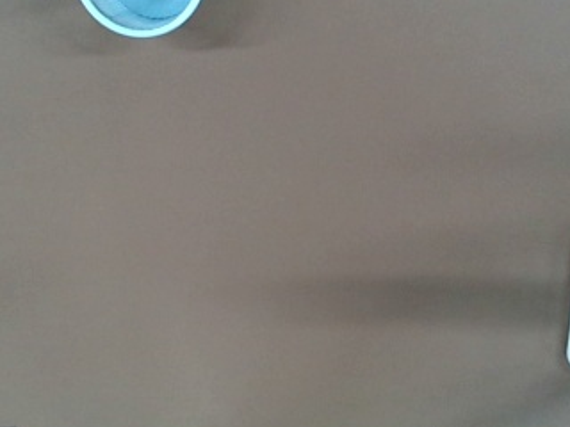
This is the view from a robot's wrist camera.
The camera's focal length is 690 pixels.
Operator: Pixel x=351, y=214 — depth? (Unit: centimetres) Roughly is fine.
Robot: 63 centimetres
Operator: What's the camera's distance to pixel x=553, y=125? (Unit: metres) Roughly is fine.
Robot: 0.61 metres
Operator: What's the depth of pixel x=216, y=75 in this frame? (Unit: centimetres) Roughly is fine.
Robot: 58 centimetres
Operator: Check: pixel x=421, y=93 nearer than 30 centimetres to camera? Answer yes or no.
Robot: no
